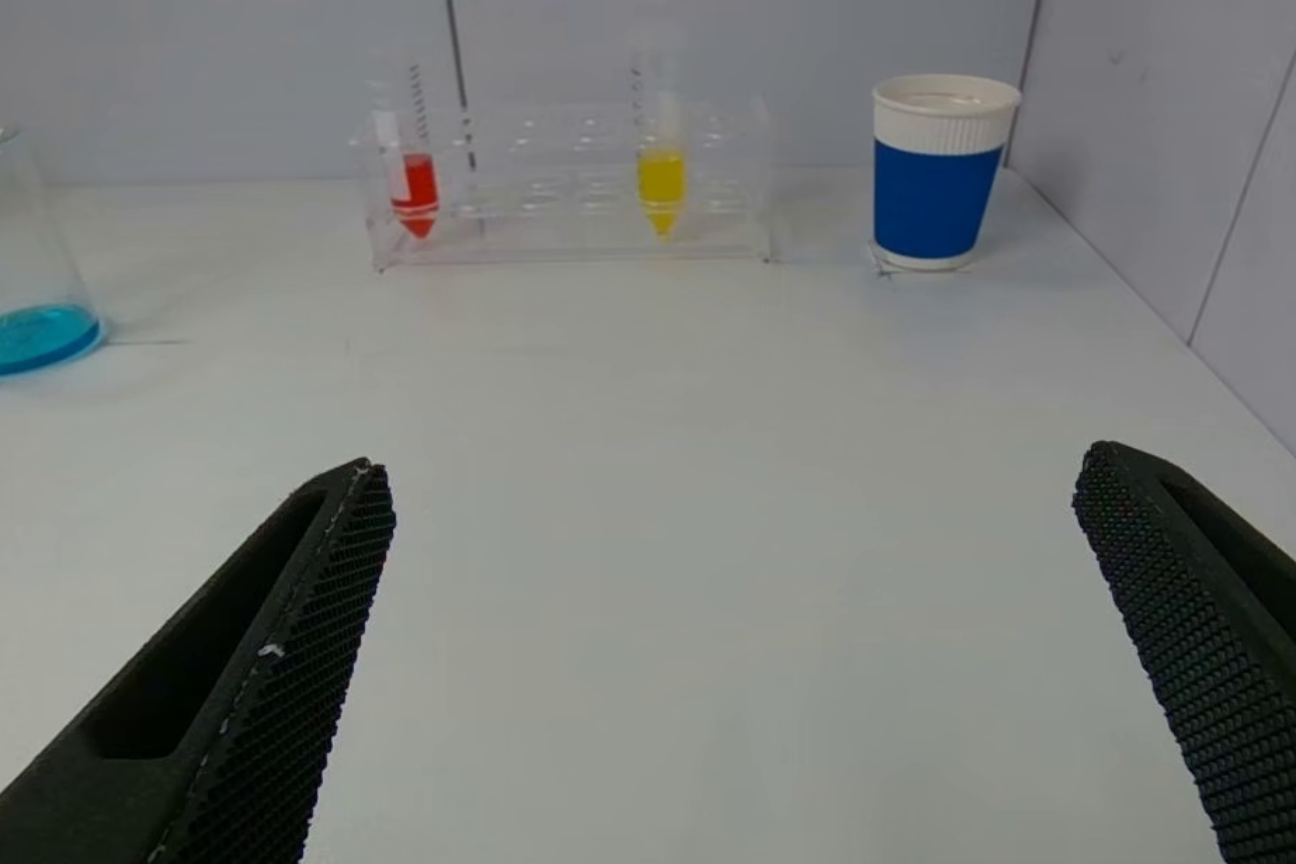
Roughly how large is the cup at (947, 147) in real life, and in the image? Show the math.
Real size ≈ 10.9 cm
Endpoints: (947, 75), (947, 269)
Size in pixels = 269 − 75 = 194 px
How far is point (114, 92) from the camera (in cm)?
65.0
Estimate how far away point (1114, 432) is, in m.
0.39
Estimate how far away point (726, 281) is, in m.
0.52
